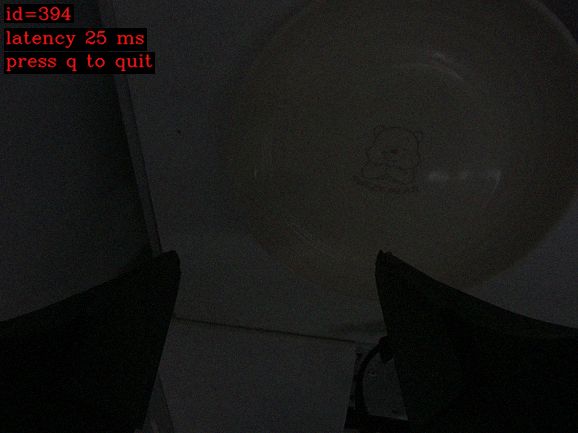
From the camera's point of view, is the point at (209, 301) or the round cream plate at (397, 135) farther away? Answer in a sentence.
The point at (209, 301), it's more distant.
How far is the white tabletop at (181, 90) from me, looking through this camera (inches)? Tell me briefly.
Depth: 8.9 in.
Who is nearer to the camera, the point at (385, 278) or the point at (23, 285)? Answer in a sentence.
The point at (385, 278) is closer.
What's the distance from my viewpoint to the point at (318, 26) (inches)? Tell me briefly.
Approximately 7.6 in.
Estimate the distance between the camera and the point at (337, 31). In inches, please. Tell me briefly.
Somewhere near 7.6 in.
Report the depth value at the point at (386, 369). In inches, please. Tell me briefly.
11.7 in from the camera.
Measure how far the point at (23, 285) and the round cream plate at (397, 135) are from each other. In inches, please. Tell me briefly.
Straight line: 11.0 in.
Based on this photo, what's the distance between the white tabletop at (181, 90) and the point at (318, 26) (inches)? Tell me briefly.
~3.7 in
